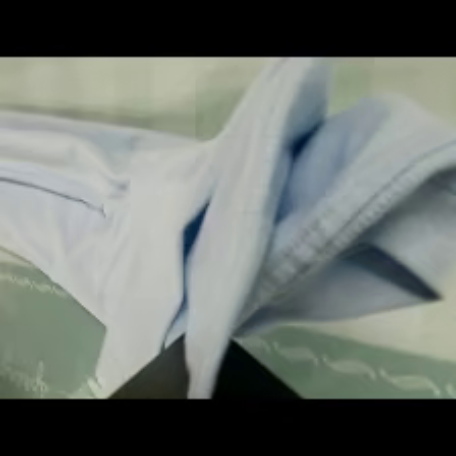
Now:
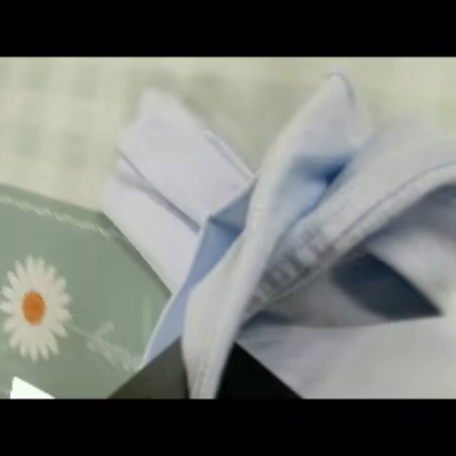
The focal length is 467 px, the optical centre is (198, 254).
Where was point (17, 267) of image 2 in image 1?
out of view
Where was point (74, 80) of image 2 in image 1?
out of view
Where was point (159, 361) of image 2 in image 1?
on the gripper
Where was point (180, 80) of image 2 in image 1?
out of view
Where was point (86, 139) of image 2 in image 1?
out of view
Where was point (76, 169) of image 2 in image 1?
out of view
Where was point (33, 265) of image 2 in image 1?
out of view
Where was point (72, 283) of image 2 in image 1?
out of view
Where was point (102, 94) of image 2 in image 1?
out of view
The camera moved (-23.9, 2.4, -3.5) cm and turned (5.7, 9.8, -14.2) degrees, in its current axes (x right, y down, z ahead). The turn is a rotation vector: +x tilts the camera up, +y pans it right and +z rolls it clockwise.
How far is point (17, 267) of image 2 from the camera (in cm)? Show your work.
Match in image 1: out of view, so can't triangulate
Depth by eye ≈ 60.1 cm
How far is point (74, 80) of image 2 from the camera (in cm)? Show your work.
Match in image 1: out of view, so can't triangulate
Depth by eye ≈ 55.8 cm
